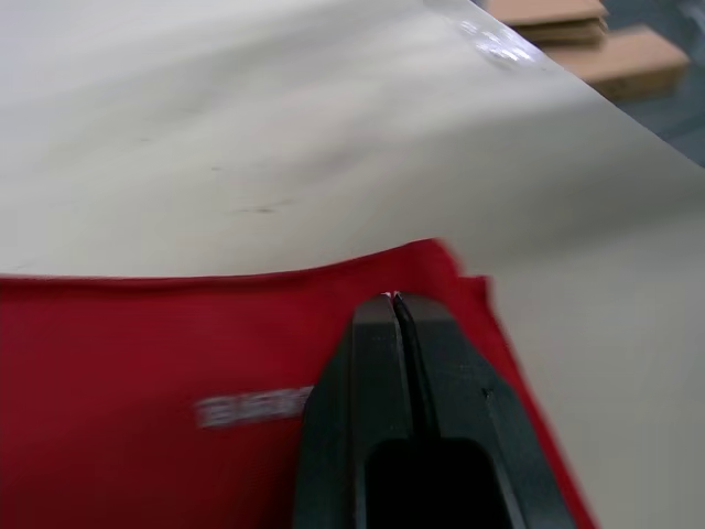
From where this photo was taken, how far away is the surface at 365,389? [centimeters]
around 6.1 cm
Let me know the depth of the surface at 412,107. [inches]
around 7.3 in
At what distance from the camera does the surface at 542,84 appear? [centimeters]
around 19.2 cm
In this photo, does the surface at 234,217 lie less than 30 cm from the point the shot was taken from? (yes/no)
yes
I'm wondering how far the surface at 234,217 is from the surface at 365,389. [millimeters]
around 102 mm
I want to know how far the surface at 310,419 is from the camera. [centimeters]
around 6.0 cm
